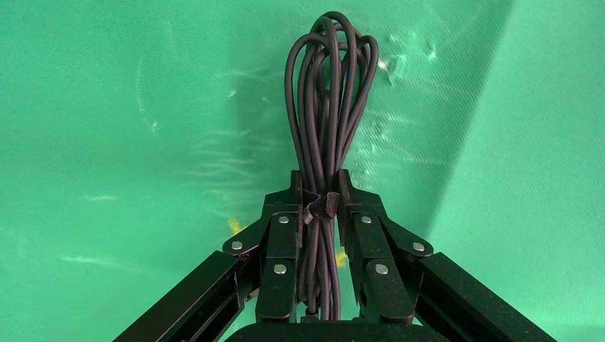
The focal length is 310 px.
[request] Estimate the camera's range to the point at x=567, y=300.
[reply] 20.2cm
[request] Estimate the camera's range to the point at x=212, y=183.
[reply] 19.0cm
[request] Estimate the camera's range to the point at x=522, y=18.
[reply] 16.8cm
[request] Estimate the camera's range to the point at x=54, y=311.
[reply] 20.9cm
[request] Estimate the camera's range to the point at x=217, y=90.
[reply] 17.9cm
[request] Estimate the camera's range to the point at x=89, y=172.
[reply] 18.9cm
